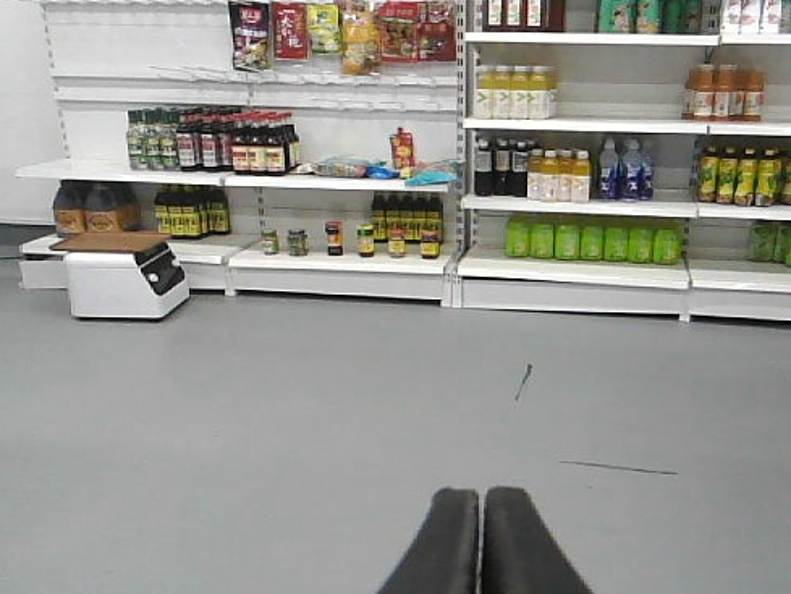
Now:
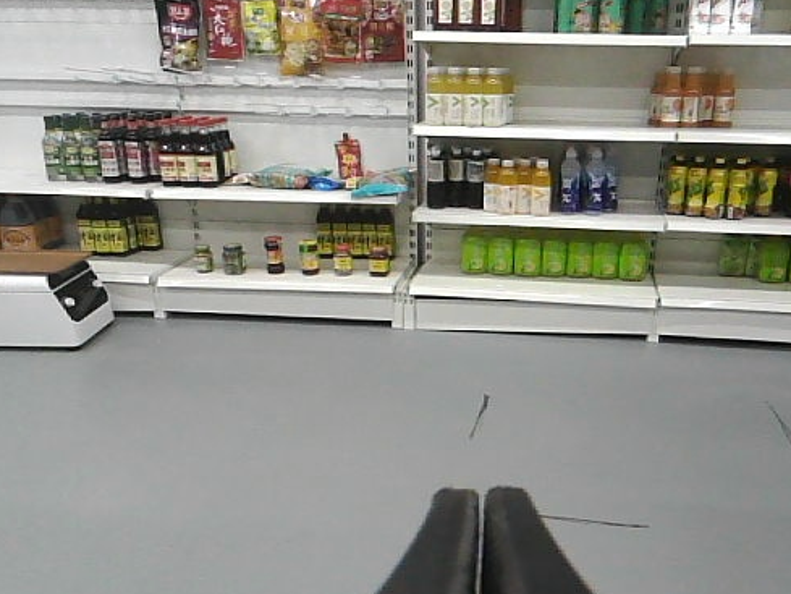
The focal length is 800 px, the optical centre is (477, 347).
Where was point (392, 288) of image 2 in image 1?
[441, 270]
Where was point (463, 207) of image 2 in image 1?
[508, 195]
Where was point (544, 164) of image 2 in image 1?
[584, 155]
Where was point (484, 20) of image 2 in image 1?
[530, 21]
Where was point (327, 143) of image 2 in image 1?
[383, 136]
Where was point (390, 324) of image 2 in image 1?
[440, 303]
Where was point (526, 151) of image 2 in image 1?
[567, 142]
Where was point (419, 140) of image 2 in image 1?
[468, 132]
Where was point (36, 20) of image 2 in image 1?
[120, 23]
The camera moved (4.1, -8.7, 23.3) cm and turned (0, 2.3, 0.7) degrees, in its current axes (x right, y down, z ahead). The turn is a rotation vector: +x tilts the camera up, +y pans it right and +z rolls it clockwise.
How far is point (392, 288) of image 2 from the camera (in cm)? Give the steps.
Same point in image 1: (441, 270)
Lens distortion: small
Corrected for the turn = (441, 270) rotated by (0, -2.3, -0.7) degrees = (408, 270)
Shift in y = 270 - 288 = -18 px
Pixels from centre = 270 - 347 = -77 px
Depth = (focal length * move down - pixels from centre * move ahead) / shift = (800 * (-8.7) - (-77) * 23.3) / (-18) = (-6960 - (-1794.1)) / (-18) = -5165.9 / (-18) = 287.0 cm
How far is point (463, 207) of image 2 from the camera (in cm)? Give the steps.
Same point in image 1: (508, 195)
Lens distortion: small
Corrected for the turn = (508, 195) rotated by (0, -2.3, -0.7) degrees = (474, 195)
Shift in y = 195 - 207 = -12 px
Pixels from centre = 195 - 347 = -152 px
Depth = (focal length * move down - pixels from centre * move ahead) / shift = (800 * (-8.7) - (-152) * 23.3) / (-12) = (-6960 - (-3541.6)) / (-12) = -3418.4 / (-12) = 284.9 cm
